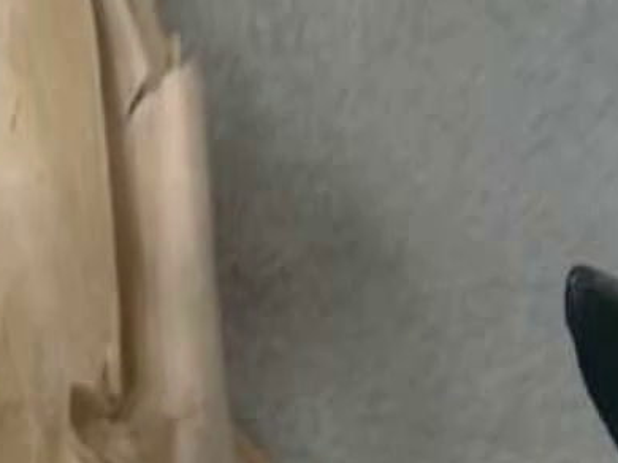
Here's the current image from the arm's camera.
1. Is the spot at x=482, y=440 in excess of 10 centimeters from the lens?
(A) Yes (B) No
A
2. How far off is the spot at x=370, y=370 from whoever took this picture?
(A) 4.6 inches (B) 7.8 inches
B
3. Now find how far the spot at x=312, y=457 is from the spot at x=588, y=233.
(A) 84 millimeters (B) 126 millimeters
A
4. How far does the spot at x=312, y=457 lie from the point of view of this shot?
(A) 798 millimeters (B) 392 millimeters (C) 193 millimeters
C
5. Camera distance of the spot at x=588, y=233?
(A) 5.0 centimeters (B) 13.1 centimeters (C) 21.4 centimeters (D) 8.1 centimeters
C
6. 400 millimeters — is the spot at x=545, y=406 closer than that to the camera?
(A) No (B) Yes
B
